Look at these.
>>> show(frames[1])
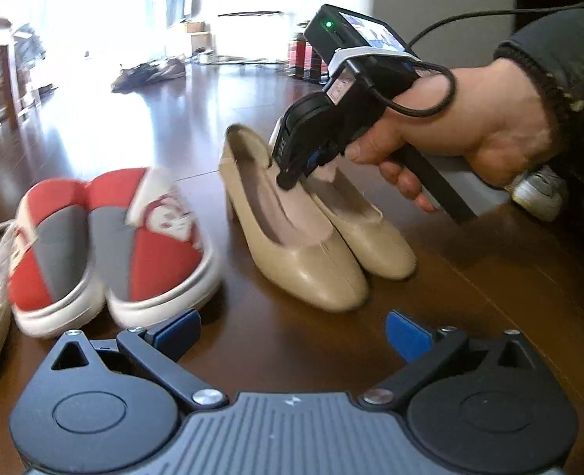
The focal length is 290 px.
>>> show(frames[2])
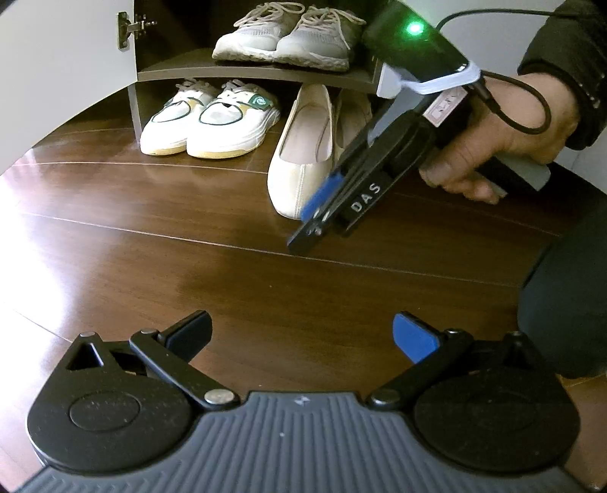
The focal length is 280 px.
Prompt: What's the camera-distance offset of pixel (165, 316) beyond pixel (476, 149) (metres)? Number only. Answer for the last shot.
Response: 0.067

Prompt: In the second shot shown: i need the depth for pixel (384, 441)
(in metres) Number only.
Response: 0.046

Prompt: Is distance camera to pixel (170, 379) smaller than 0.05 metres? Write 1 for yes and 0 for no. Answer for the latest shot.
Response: 0

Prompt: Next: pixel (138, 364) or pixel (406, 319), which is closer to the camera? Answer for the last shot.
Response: pixel (138, 364)

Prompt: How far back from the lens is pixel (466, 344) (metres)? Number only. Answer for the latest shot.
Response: 0.084

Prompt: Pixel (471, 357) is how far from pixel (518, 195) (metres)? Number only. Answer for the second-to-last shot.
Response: 0.501

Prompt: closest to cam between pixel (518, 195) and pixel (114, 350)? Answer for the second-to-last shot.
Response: pixel (114, 350)

